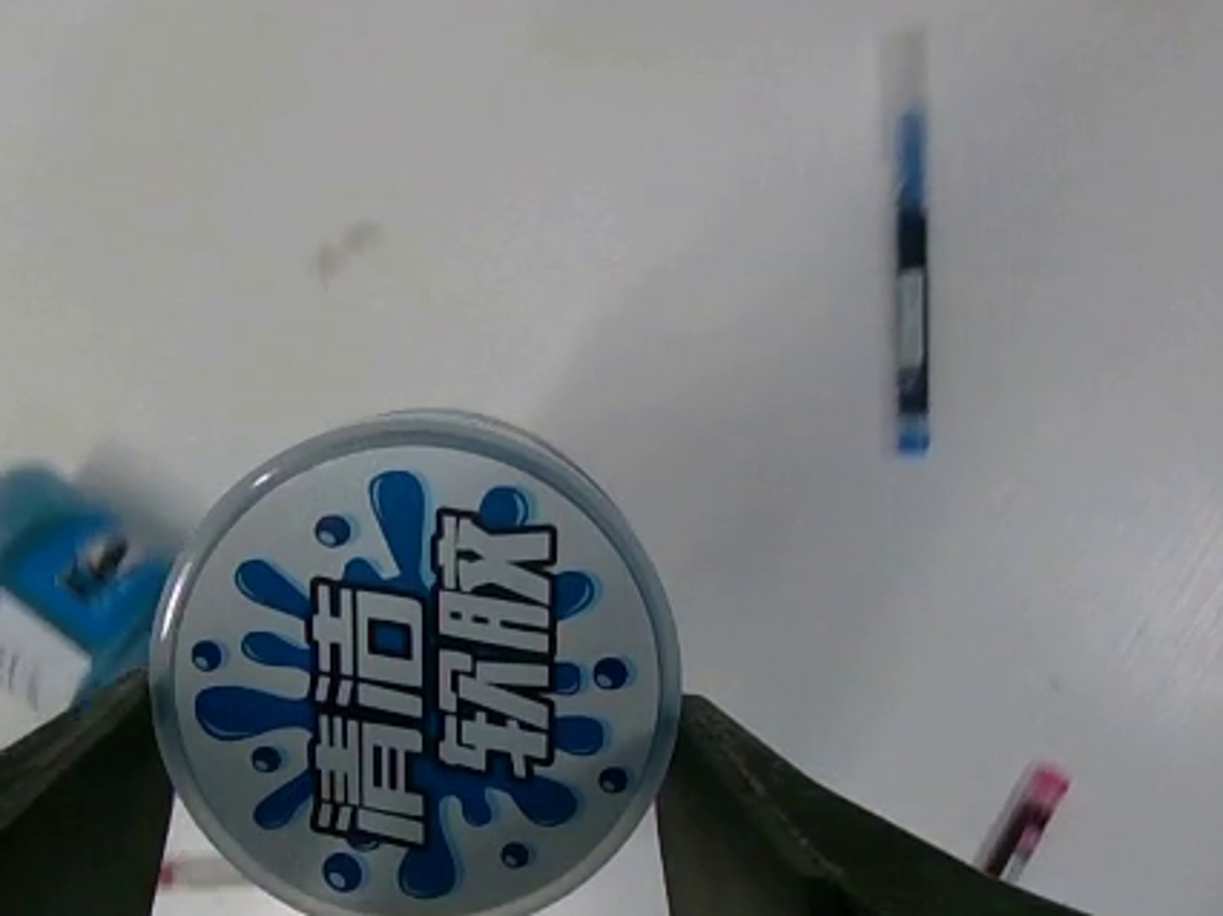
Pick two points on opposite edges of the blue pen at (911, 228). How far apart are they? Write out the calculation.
Actual size ≈ 14.3 cm
Edge pixels: (908, 33), (915, 455)
Apparent size = sqrt((915 - 908)^2 + (455 - 33)^2) = 422 px
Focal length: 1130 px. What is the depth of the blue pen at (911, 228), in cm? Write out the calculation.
Distance from the camera = focal length * actual size / apparent size = 1130 * 14.3 / 422 = 38.3 cm
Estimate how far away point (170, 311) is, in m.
0.40
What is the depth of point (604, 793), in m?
0.13
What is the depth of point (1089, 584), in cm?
35.6
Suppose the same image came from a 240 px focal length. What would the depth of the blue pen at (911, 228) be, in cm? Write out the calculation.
Distance from the camera = focal length * actual size / apparent size = 240 * 14.3 / 422 = 8.1 cm
